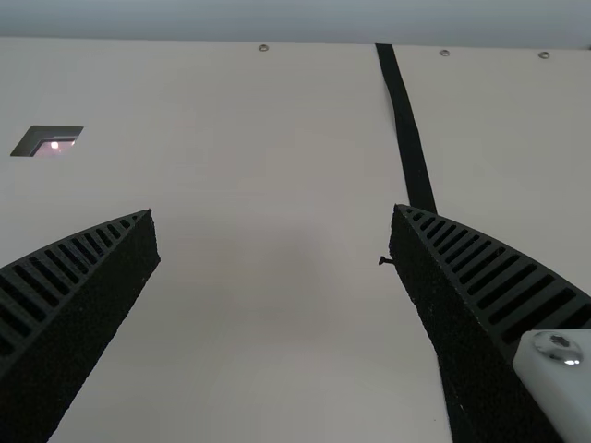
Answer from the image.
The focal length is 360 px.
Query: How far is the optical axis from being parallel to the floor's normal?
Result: Roughly 36 degrees.
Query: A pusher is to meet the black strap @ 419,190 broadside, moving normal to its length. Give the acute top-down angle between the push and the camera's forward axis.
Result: Roughly 89 degrees.
